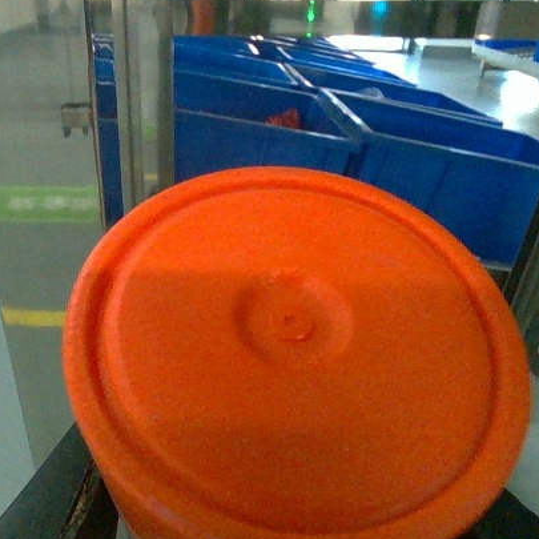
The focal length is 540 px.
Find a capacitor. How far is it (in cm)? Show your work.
Position in the image: (296, 373)
Endpoints: (97, 466), (493, 281)
Span in pixels = sqrt((493 - 97)**2 + (466 - 281)**2) = 437 px
Real span ~ 5.2 cm
Distance from the camera = focal length * real span / span in pixels = 540 * 5.2 / 437 = 6.4 cm
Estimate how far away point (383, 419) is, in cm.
6.1
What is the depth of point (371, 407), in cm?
6.1
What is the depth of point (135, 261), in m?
0.06
